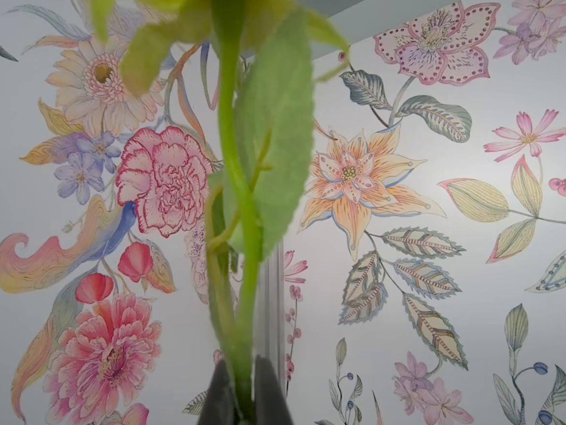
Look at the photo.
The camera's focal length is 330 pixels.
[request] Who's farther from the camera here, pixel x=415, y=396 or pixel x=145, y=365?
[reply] pixel x=415, y=396
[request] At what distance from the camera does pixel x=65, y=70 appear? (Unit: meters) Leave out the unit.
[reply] 0.330
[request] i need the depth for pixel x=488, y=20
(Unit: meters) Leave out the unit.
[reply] 0.483
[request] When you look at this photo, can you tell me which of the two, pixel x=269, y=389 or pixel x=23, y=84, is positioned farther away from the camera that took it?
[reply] pixel x=23, y=84
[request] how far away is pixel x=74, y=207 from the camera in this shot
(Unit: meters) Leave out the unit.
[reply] 0.332
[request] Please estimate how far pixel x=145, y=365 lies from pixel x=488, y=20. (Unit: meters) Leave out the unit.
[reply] 0.632
